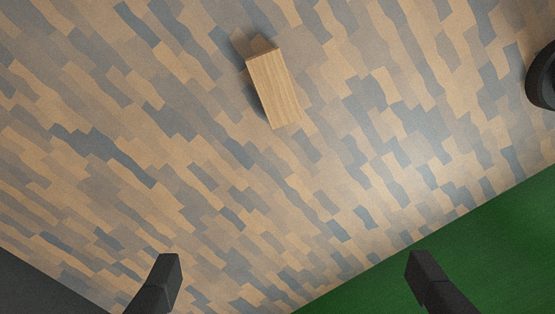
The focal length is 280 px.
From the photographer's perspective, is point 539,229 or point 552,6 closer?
point 552,6

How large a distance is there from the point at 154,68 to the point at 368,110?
0.842 feet

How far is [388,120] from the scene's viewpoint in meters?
0.349

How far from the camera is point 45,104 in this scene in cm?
32.0

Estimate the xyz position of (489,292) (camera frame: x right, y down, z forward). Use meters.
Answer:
(0.370, 0.236, 0.481)

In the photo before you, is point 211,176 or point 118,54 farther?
point 211,176

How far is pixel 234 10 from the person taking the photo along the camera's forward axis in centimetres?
29.0

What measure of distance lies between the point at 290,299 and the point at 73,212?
361 millimetres

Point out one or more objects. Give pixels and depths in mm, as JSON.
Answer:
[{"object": "block", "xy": [274, 87], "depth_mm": 296}]

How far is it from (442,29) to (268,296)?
0.458 m

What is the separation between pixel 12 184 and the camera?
361mm

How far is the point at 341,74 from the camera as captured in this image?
323mm

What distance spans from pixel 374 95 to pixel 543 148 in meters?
0.257

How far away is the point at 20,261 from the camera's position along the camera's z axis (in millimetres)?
458

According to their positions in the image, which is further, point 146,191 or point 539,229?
point 539,229

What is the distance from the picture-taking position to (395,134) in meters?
0.357

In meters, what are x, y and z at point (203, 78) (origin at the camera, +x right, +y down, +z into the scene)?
(-0.085, -0.091, 0.317)

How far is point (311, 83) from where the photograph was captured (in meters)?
0.325
